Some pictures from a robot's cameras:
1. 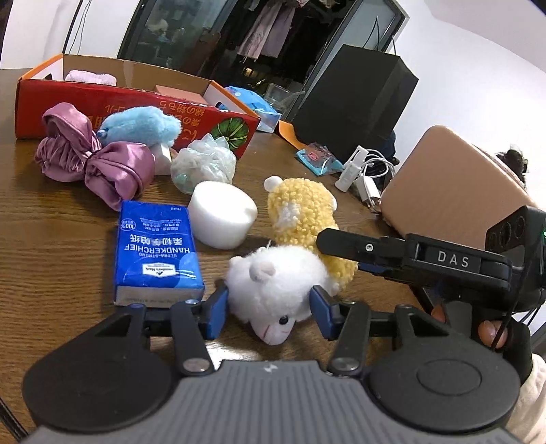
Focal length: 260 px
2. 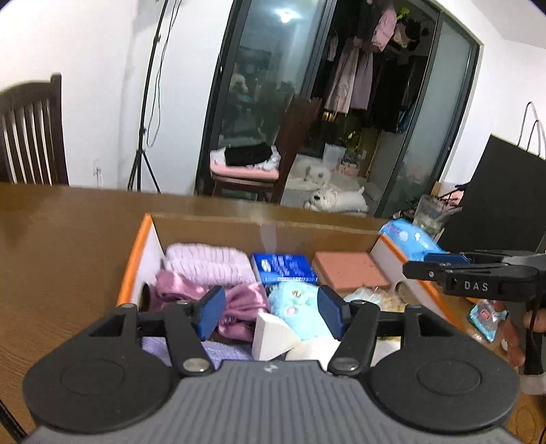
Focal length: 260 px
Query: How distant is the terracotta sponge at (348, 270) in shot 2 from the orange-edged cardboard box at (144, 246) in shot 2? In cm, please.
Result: about 25.1 cm
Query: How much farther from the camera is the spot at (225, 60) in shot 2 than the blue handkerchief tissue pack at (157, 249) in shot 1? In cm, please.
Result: 123.2 cm
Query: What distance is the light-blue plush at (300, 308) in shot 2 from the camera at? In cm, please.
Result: about 24.6 cm
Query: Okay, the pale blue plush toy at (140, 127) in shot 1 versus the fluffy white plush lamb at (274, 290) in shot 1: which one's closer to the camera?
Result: the fluffy white plush lamb
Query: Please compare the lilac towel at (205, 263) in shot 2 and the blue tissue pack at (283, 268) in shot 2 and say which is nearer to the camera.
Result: the lilac towel
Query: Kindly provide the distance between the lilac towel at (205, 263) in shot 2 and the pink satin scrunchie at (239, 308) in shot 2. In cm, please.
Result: about 6.8 cm
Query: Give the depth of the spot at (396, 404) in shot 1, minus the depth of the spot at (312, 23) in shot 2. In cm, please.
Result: -132.4 cm
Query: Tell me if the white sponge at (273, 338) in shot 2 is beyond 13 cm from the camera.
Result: yes
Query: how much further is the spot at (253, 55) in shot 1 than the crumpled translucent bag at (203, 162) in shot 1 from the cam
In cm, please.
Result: about 231.4 cm
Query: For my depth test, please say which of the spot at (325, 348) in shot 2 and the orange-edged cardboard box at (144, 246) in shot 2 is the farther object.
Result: the orange-edged cardboard box at (144, 246) in shot 2
